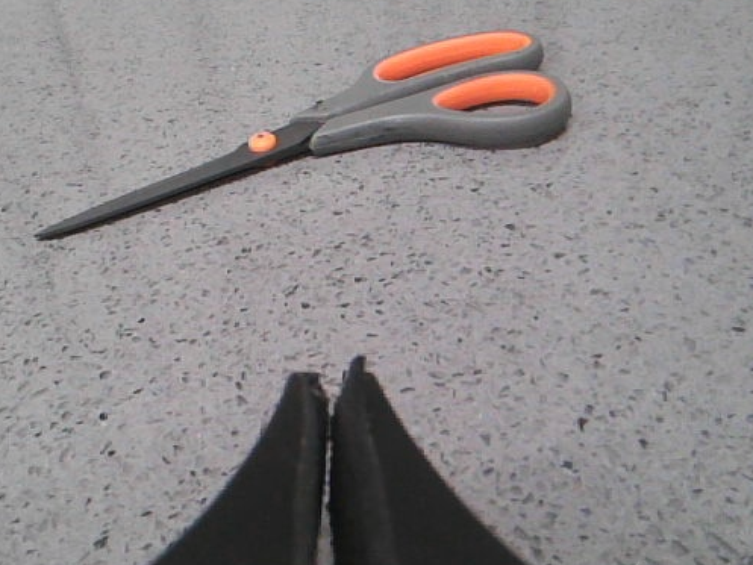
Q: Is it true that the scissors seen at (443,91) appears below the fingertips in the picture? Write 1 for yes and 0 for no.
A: 0
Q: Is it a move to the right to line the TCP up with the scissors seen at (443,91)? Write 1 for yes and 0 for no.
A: 1
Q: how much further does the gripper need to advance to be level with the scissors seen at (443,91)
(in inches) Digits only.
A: 7.1
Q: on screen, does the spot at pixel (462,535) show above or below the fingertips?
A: below
